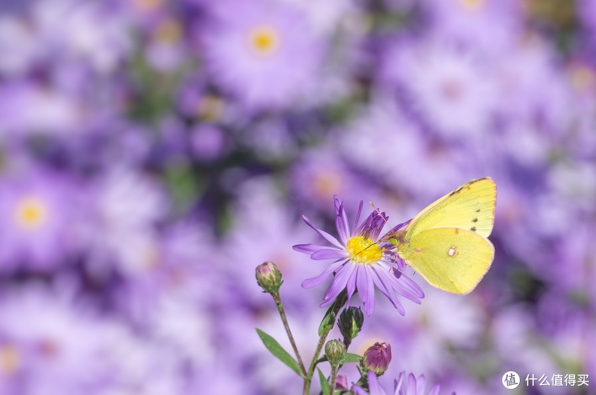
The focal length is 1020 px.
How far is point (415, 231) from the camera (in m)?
0.244
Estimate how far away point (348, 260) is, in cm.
22.2
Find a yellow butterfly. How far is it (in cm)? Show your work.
Position in the image: (452, 238)
Edges: (424, 278), (492, 180)
Span in the image = sqrt((492 - 424)**2 + (278 - 180)**2) = 119 px
Real span ~ 2.8 cm
Distance = focal length * real span / span in the image = 1020 * 2.8 / 119 = 24.0 cm
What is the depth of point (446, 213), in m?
0.243
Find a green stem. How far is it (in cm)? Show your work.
Position in the image: (288, 330)
Edges: (275, 293), (305, 375)
Span in the image = sqrt((305 - 275)**2 + (375 - 293)**2) = 87 px
Real span ~ 1.8 cm
Distance = focal length * real span / span in the image = 1020 * 1.8 / 87 = 21.1 cm
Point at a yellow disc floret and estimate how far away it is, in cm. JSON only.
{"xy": [363, 250], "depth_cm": 23.0}
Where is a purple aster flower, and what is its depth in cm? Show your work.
Position in the image: (359, 262)
Edges: (303, 215), (419, 304)
Span in the image = sqrt((419 - 303)**2 + (304 - 215)**2) = 146 px
Real span ~ 3.2 cm
Distance = focal length * real span / span in the image = 1020 * 3.2 / 146 = 22.4 cm
